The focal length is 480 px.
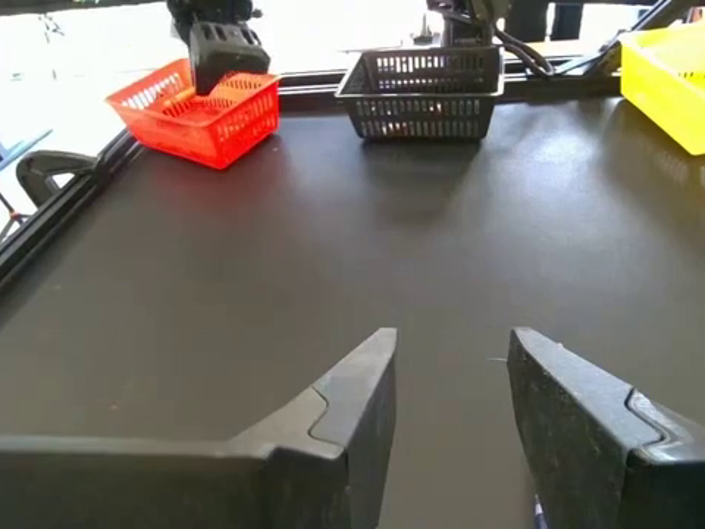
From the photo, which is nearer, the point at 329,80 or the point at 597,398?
the point at 597,398

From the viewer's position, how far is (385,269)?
0.34 m

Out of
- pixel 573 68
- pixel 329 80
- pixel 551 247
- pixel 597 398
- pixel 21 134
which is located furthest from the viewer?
pixel 21 134

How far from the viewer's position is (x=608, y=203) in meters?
0.36

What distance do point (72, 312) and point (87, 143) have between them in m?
2.70

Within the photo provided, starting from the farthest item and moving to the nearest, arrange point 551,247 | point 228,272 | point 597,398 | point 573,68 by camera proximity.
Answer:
point 573,68 → point 228,272 → point 551,247 → point 597,398

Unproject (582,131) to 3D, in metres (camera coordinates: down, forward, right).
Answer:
(-0.128, 0.440, 0.222)

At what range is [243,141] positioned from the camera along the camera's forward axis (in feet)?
1.59

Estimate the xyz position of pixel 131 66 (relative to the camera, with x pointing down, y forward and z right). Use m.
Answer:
(-1.268, 3.179, -1.410)

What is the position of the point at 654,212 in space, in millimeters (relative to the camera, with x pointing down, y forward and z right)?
(-40, 342, 230)

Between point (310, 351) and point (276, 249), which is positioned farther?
point (276, 249)

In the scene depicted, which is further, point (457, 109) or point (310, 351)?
point (457, 109)

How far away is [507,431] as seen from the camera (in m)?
0.24

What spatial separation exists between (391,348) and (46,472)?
0.06 m

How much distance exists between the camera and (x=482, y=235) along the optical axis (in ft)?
1.15

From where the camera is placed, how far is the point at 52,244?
1.398ft

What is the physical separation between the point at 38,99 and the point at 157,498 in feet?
12.77

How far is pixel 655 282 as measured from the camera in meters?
0.29

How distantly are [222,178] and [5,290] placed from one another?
0.635 ft

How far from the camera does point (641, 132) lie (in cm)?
42.5

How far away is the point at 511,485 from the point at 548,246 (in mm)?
178

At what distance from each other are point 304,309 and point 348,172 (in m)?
0.17

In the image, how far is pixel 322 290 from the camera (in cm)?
33.5
